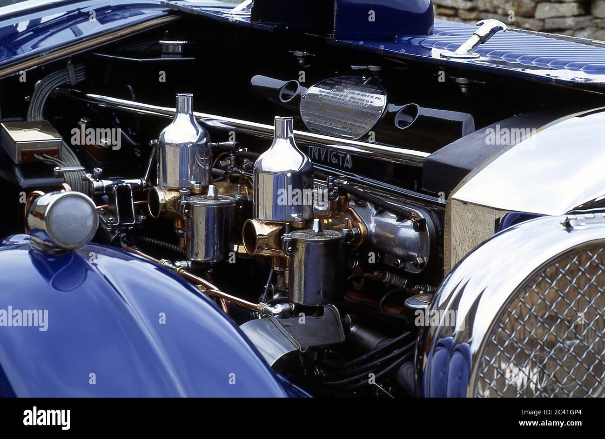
Range to the brass fitting at pixel (x=262, y=237), in m?
roughly 2.27 metres

The engraved instruction plate at pixel (x=344, y=106): more than 5.7 metres from the lens or not?
no

From the camera, how far is the chrome hood latch at pixel (x=477, y=39), in m?
roughly 2.36 metres

Which lies at a shorter distance from the camera: the round chrome cap at pixel (x=62, y=221) or the surface at (x=283, y=326)?
the round chrome cap at pixel (x=62, y=221)

Looking at this photo, what's the depth of the surface at (x=306, y=35), in m?
roughly 2.75 metres

